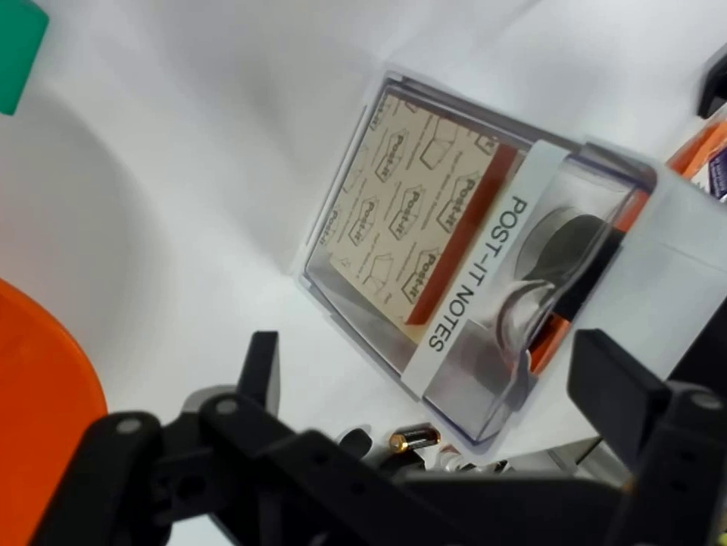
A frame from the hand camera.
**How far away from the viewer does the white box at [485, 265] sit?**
200 millimetres

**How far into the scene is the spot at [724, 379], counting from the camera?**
338 millimetres

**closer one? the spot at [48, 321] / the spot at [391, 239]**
the spot at [48, 321]

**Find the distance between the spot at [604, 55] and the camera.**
345 millimetres

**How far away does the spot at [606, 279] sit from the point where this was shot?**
180 millimetres

